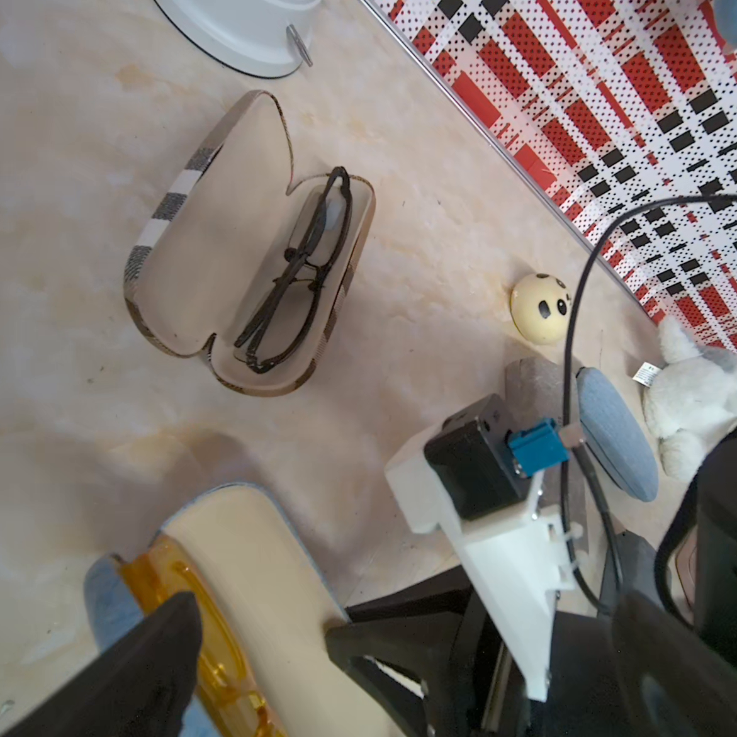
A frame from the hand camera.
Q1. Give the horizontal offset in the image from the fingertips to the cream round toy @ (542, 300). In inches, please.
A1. 5 inches to the right, roughly.

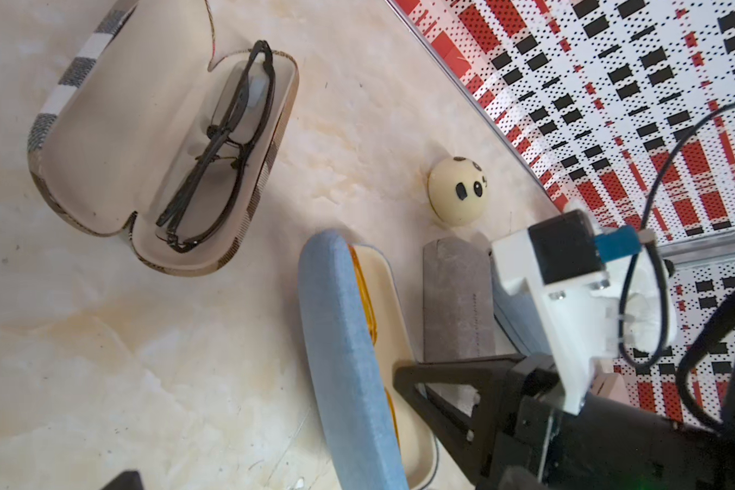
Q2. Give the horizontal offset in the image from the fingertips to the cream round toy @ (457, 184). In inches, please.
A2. 5 inches to the right, roughly.

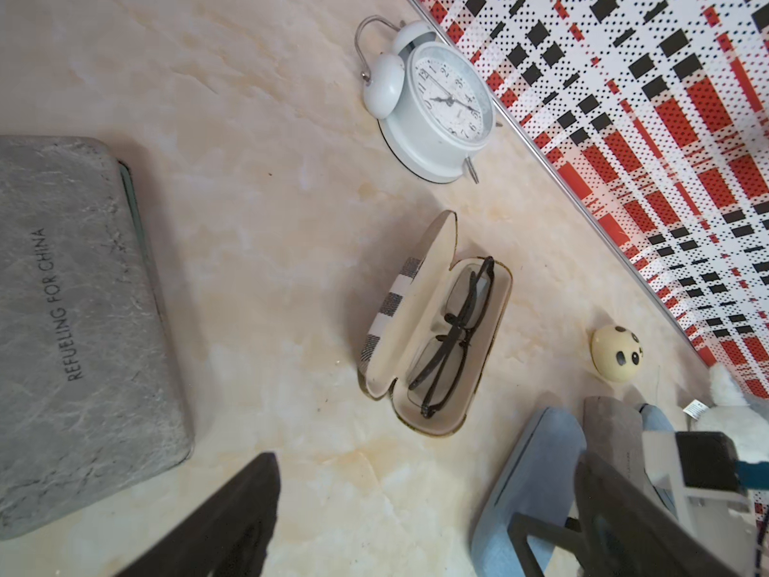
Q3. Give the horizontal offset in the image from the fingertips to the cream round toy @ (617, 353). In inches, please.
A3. 9 inches to the right, roughly.

